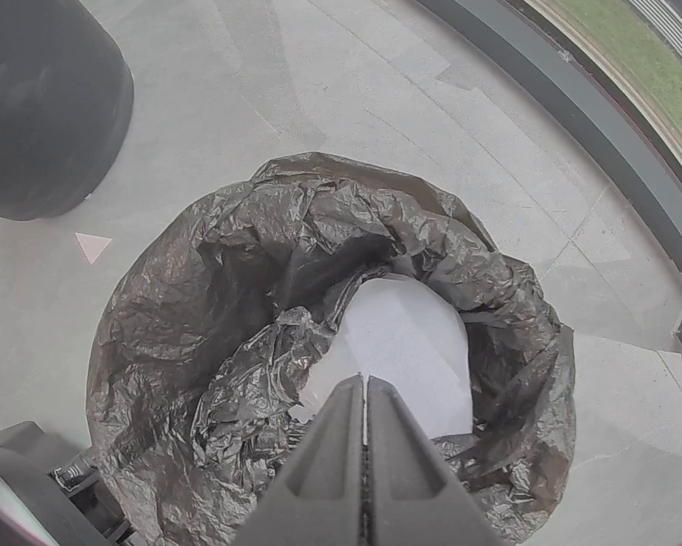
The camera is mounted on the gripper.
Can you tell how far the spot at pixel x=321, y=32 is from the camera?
363 mm
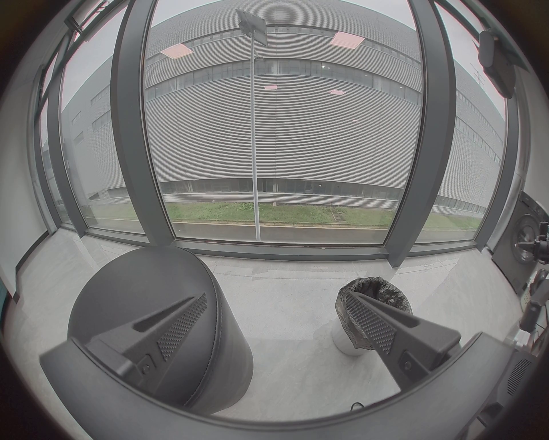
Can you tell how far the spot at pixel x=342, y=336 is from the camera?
431 mm
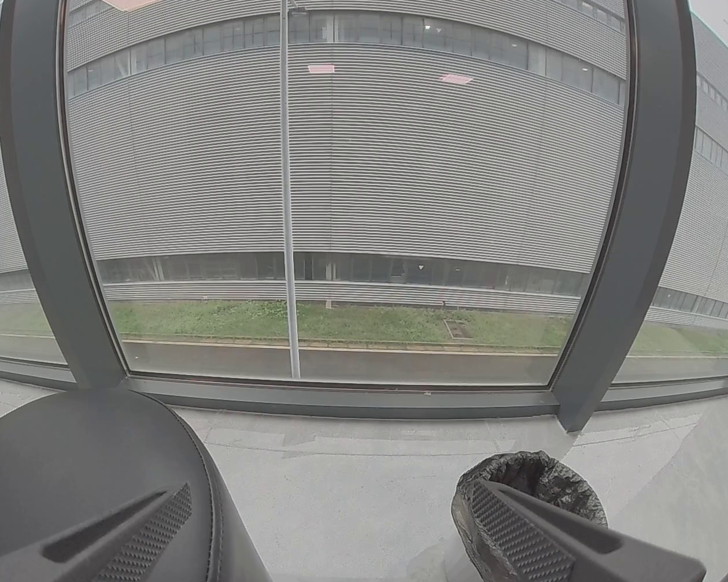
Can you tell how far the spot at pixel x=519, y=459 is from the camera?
420 mm
